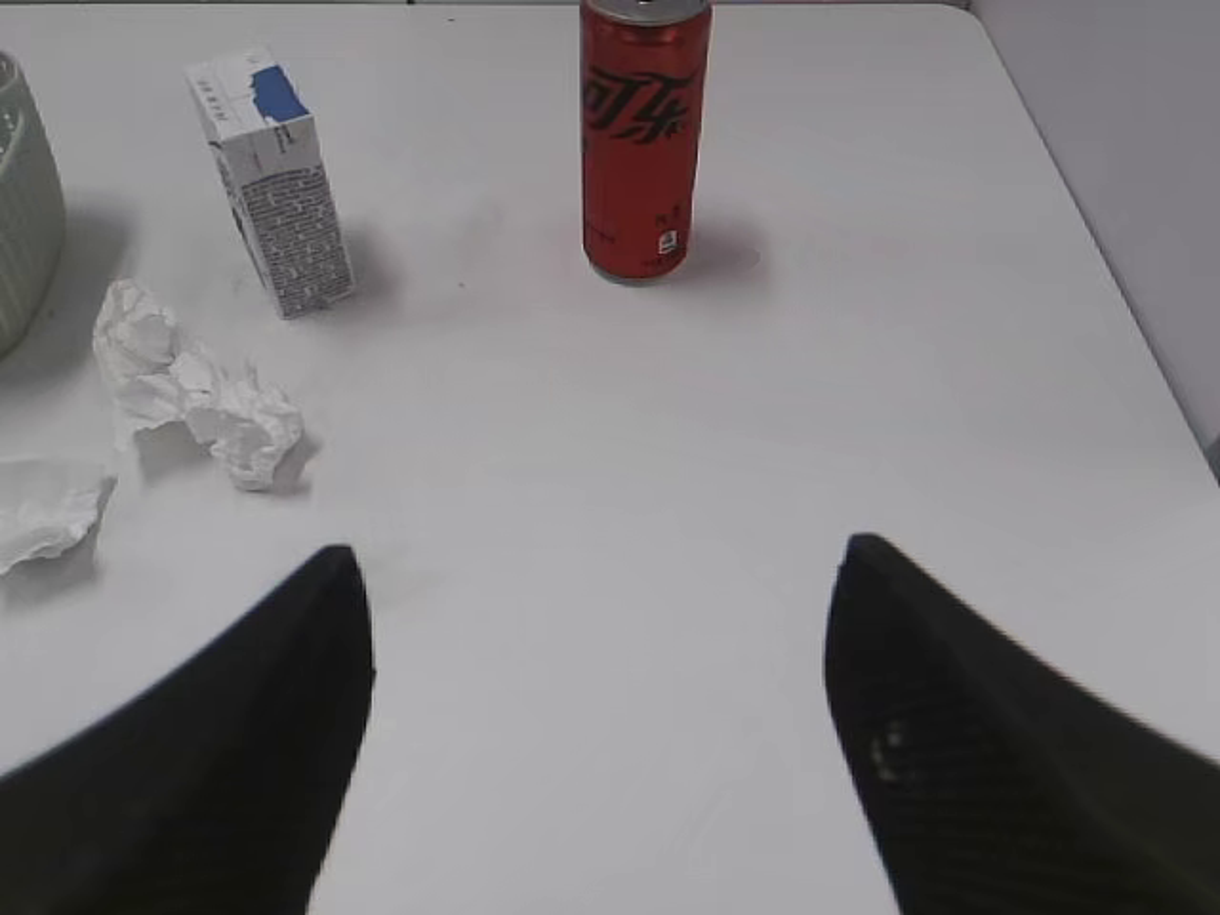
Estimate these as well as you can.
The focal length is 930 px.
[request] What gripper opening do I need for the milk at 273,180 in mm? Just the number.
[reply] 45
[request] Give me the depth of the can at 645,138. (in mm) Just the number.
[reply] 410
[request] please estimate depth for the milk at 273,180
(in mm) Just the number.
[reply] 404
